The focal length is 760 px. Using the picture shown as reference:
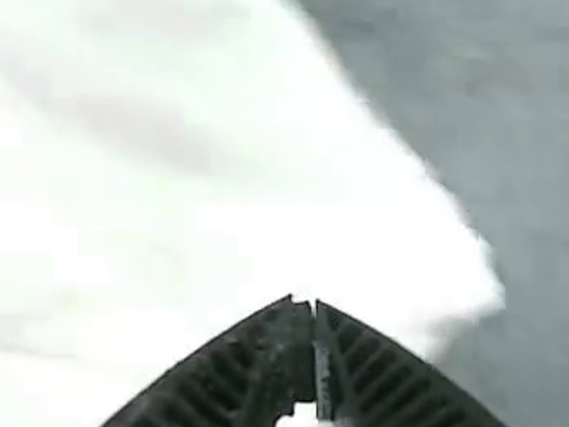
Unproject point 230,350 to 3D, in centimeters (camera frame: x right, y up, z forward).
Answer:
(-0.8, -2.1, 11.8)

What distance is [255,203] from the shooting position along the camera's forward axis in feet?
0.776

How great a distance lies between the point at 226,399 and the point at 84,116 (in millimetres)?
141

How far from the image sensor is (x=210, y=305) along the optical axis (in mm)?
236

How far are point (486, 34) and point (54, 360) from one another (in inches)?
6.67

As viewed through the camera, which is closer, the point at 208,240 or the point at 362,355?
the point at 362,355

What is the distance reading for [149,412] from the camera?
103 millimetres

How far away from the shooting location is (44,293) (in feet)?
0.750

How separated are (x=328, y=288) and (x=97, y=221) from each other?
7.3cm

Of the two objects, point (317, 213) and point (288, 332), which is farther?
point (317, 213)

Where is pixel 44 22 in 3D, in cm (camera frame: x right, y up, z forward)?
(-6.8, 5.4, 22.6)

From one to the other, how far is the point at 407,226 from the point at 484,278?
33 millimetres

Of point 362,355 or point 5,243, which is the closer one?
point 362,355

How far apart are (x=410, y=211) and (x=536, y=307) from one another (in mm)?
58

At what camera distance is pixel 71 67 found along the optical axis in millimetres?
227

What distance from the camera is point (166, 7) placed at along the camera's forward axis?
23.2 cm

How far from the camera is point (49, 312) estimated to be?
0.229 meters

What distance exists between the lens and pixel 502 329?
255mm

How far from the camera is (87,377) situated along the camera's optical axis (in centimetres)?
23.3

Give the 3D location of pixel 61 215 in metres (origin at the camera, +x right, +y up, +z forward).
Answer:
(-0.064, -0.001, 0.228)

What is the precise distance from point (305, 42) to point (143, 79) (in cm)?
5.1
